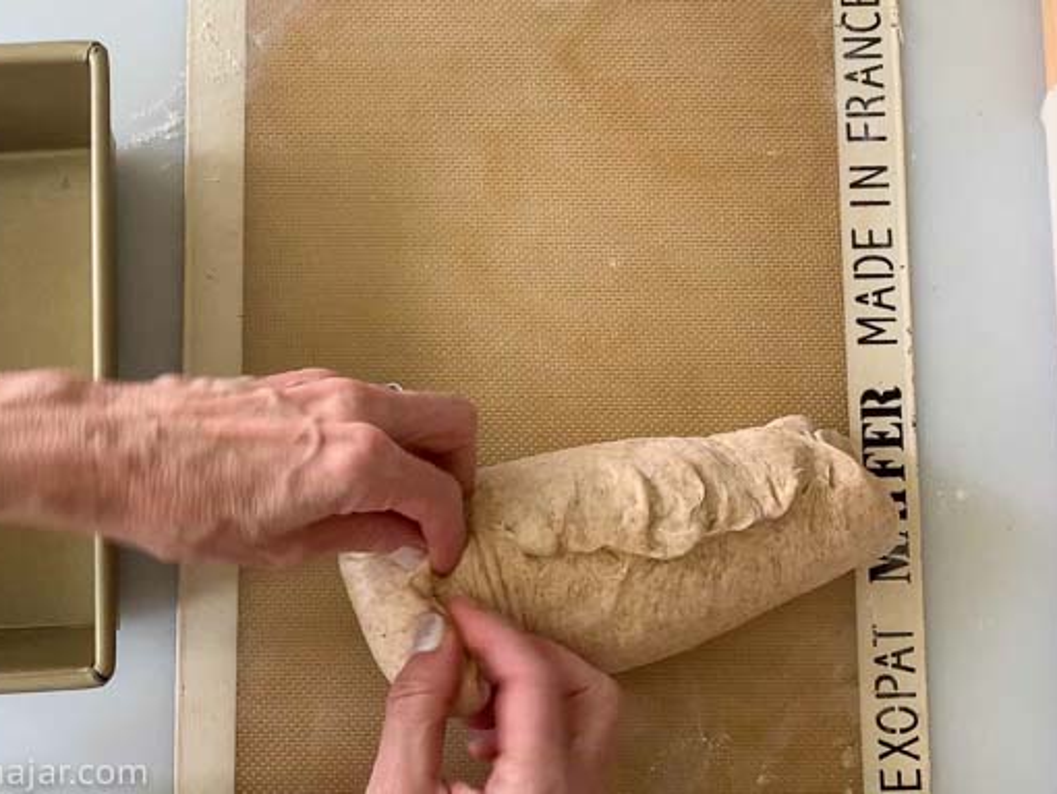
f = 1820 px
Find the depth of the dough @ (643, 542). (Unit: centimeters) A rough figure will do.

Its depth is about 69 cm.

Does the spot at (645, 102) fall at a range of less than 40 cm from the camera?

No.

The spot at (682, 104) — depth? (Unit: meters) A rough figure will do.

The camera is 0.79 m from the spot at (682, 104).

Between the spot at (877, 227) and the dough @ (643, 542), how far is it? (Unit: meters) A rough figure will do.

I get 0.19 m.

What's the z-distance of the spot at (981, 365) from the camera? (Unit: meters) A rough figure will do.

About 0.78 m from the camera.

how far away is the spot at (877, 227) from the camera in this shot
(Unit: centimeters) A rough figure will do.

78 cm from the camera.

